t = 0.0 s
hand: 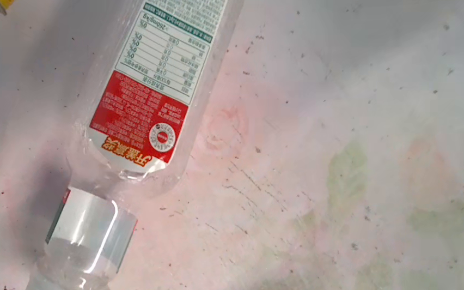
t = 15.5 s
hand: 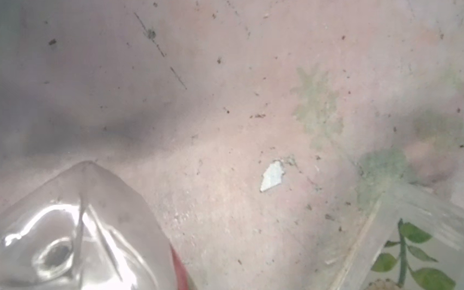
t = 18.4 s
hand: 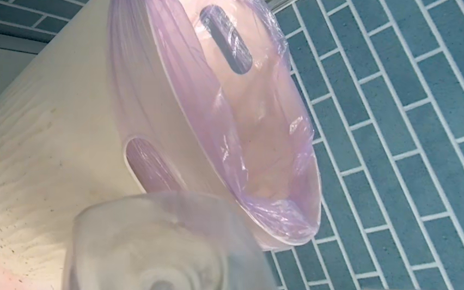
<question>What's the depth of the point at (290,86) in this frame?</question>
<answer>It's roughly 16.6 inches from the lens.</answer>
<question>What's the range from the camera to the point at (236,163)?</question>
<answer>It's roughly 8.5 inches from the lens.</answer>
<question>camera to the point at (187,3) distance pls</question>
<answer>I'd say 14.7 inches.</answer>
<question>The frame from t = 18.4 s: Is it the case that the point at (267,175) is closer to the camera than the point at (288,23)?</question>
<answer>yes</answer>
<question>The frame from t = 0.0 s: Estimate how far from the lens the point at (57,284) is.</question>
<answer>Depth: 6.8 inches.</answer>
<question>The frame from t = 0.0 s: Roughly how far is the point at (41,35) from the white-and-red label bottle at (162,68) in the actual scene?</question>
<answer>Just about 3.7 inches.</answer>
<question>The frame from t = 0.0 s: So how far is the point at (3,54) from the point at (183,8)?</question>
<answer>approx 4.6 inches</answer>
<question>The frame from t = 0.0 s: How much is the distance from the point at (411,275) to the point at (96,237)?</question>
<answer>They're about 8.5 inches apart.</answer>
